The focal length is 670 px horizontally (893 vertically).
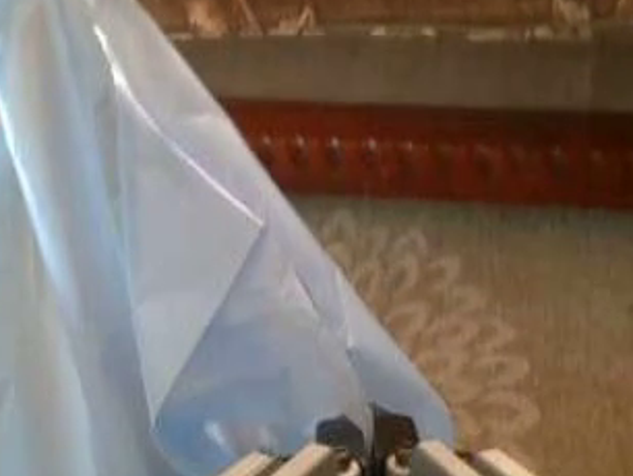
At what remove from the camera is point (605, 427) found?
0.645 meters

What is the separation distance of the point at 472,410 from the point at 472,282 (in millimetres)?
141

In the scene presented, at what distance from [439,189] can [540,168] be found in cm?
10.6

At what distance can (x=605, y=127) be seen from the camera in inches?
26.87

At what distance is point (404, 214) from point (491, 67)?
213 millimetres

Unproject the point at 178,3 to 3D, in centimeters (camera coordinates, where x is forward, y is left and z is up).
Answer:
(59.2, 12.2, 15.6)

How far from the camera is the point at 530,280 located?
76.5 centimetres

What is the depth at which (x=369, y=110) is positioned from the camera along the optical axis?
715 mm

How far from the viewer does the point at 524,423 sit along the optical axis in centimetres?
65.4

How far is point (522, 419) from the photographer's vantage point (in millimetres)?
658

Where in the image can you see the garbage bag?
(96, 390)

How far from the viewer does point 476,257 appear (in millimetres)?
792

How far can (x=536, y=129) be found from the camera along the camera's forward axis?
27.24 inches

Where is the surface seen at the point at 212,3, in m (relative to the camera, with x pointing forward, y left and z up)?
(0.589, 0.092, 0.155)

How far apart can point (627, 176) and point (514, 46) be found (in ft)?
0.533
